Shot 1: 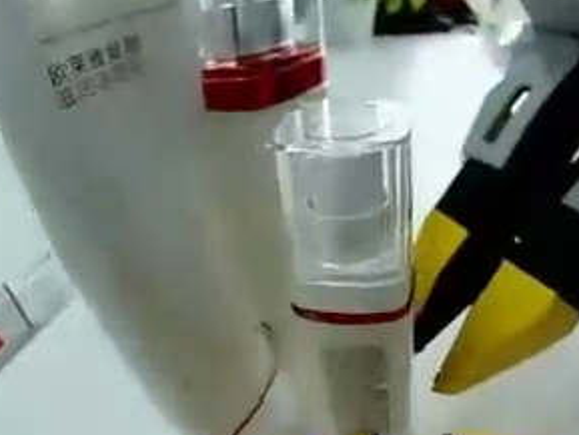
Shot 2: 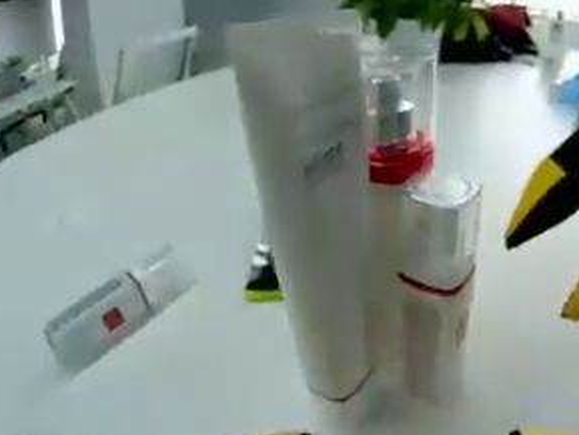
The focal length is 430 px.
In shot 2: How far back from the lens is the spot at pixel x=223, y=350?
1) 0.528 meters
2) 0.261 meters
2
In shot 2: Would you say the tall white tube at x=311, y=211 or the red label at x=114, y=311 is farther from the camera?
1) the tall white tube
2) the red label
2
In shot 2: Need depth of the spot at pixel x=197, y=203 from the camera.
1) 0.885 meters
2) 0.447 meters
2
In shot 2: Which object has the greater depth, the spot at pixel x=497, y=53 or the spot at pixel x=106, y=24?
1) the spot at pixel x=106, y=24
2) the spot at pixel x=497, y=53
1
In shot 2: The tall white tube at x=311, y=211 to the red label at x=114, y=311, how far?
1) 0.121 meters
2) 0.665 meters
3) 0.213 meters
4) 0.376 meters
3
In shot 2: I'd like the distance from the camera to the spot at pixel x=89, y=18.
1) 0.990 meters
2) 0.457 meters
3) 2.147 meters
3
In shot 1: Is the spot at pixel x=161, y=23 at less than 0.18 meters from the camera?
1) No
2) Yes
2
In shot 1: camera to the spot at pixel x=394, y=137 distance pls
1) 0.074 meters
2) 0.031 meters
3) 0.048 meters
1
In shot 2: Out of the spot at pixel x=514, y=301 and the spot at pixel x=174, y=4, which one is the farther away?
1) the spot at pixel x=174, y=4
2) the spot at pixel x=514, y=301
1
